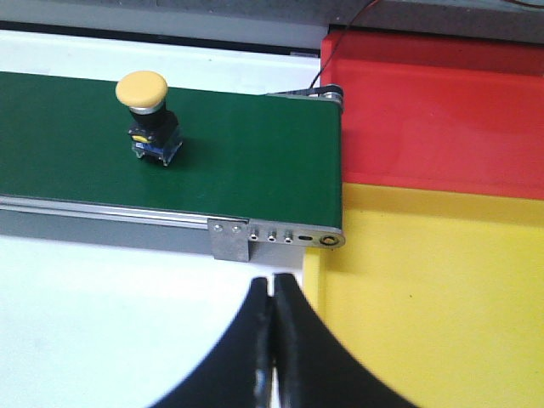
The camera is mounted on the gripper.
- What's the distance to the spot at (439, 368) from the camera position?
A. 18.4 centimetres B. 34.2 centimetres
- B
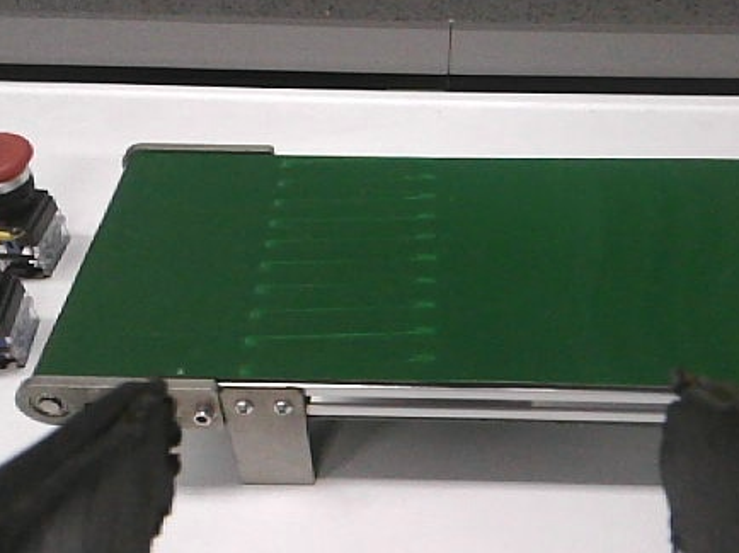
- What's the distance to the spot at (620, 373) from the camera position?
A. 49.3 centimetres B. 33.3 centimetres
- B
